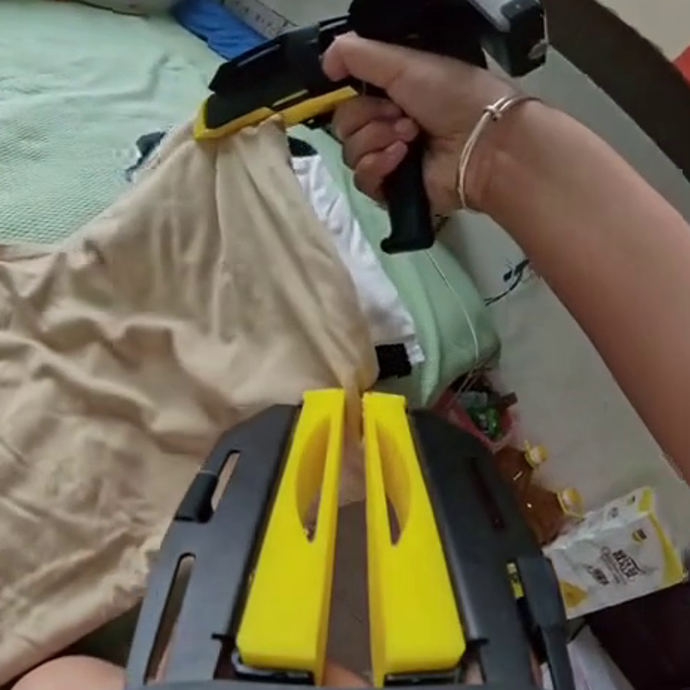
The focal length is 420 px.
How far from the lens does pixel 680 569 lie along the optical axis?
87.0 cm

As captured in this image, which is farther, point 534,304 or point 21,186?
point 534,304

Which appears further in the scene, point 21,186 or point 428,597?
point 21,186

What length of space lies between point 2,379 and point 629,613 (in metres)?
2.014

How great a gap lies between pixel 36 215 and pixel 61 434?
0.319 m

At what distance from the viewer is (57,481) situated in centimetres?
28.6

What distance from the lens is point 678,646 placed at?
1.072 metres

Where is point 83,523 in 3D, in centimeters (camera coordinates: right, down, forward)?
(-21.9, 13.8, 28.2)

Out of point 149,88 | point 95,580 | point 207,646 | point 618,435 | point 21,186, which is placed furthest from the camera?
point 618,435

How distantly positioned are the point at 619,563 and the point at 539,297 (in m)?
0.861

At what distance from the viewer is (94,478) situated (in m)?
0.304

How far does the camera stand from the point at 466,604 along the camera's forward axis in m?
0.062

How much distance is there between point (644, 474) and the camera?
1045mm

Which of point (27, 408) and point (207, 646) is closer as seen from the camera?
point (207, 646)

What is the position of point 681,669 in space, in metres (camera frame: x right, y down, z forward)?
(1.506, 1.358, 1.062)

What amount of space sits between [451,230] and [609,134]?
22.66 inches

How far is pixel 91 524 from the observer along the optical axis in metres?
0.286

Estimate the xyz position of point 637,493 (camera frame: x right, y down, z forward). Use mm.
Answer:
(912, 427, 1035)

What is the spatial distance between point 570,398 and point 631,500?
0.379 metres

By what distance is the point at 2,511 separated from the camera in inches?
9.70

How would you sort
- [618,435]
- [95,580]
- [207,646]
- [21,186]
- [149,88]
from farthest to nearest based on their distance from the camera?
[618,435], [149,88], [21,186], [95,580], [207,646]

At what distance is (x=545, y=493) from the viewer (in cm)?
118.5

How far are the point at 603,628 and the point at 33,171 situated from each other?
2.251m
